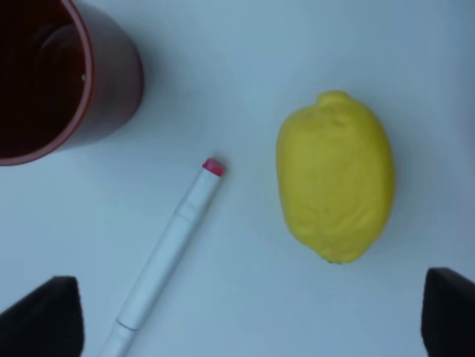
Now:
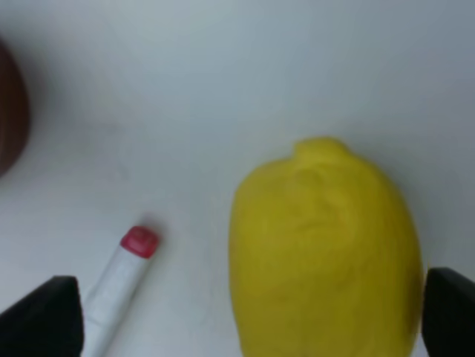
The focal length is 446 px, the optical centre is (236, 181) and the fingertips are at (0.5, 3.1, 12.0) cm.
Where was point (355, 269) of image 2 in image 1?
[354, 155]
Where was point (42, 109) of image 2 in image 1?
[152, 82]
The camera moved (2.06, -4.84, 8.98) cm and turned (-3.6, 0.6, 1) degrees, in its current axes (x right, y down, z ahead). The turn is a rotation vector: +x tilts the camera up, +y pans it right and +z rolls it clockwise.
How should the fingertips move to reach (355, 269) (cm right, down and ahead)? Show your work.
Match in image 1: (354, 155)
Lens distortion: small
Corrected for the turn = (354, 155) rotated by (3.6, -0.6, -1) degrees = (349, 125)
Parallax in y = 125 − 269 = -144 px
Pixels from centre = 125 − 181 = -56 px
Depth = (focal length × move down − pixels from centre × move ahead) ÷ parallax = (446 × (-4.84) − (-56) × 8.98) ÷ (-144) = (-2158.64 − (-502.88)) ÷ (-144) = -1655.76 ÷ (-144) = 11.5 cm
Right of the camera = (x − centre x) × depth ÷ focal length = (355 − 236) × 11.5 ÷ 446 = 3.1 cm
Down from the camera = (y − centre y) × depth ÷ focal length = (269 − 181) × 11.5 ÷ 446 = 2.3 cm
Offset = (right, down, depth) − fingertips = (3.1, 2.3, 11.5) − (0.5, 3.1, 12.0) = (2.6, -0.8, -0.5) cm
Is that point where the fingertips would close? maybe
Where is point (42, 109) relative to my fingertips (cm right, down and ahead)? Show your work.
Match in image 1: (152, 82)
Lens distortion: small
Corrected for the turn = (152, 82) rotated by (3.6, -0.6, -1) degrees = (144, 53)
Parallax in x = 144 − 42 = 102 px
Pixels from centre = 144 − 236 = -92 px
Depth = (focal length × move right − pixels from centre × move ahead) ÷ parallax = (446 × 2.06 − (-92) × 8.98) ÷ 102 = (918.76 − (-826.16)) ÷ 102 = 1744.92 ÷ 102 = 17.1 cm
Right of the camera ≈ -7.3 cm
Down from the camera ≈ -2.7 cm
Offset = (right, down, depth) − fingertips = (-7.3, -2.7, 17.1) − (0.5, 3.1, 12.0) = (-7.8, -5.8, 5.1) cm
Is that point where the fingertips would close? no
